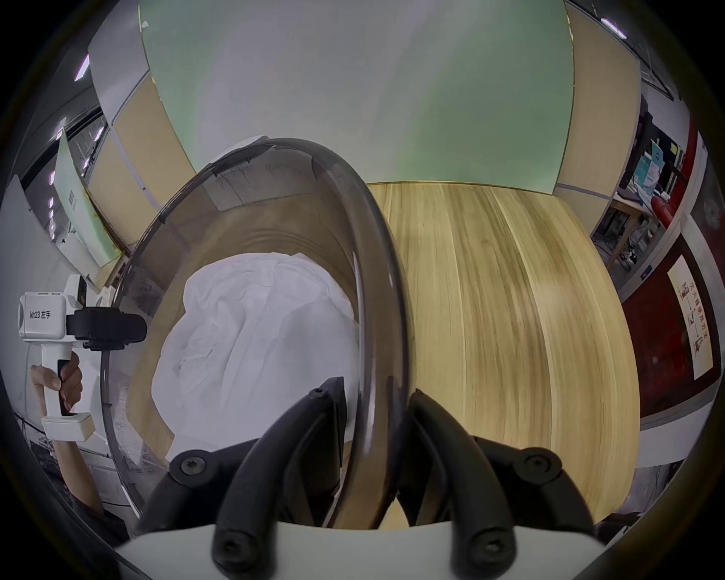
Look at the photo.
How far apart are the point at (415, 156) and the point at (515, 198) in real space, point to point? (in mm) Reply in plain English. Best guess: 282 millimeters.
How distant is the point at (417, 286) from the point at (448, 268)? (in mm) Reply in plain English. My estimate is 69 millimeters.
Find the distance between the point at (448, 268) and the camera. (in mm) Reply in plain English. Its depth is about 353 millimeters.
Which sits in front relative to the camera, the point at (251, 215) or the point at (515, 198)? Reply in plain English. That would be the point at (251, 215).
The point at (427, 276) vs the point at (216, 189): is the first one nearer the camera? nope
How far away does the point at (415, 156) sit from the point where this was shot? (in mm) Reply in plain English. About 467 millimeters from the camera.
